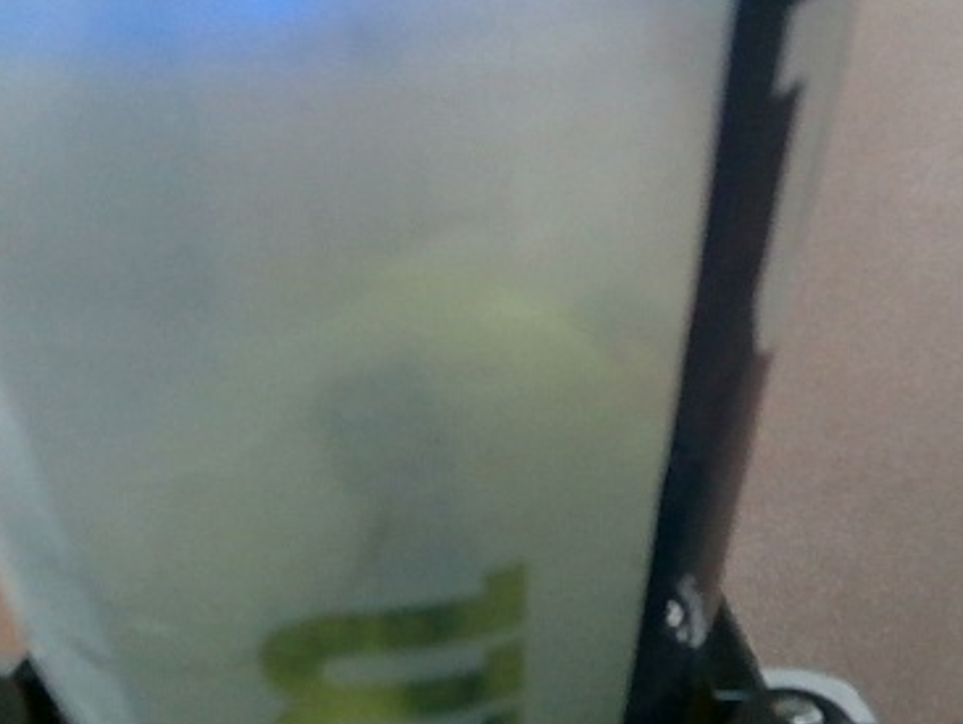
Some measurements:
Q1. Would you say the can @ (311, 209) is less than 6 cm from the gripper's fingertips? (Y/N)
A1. N

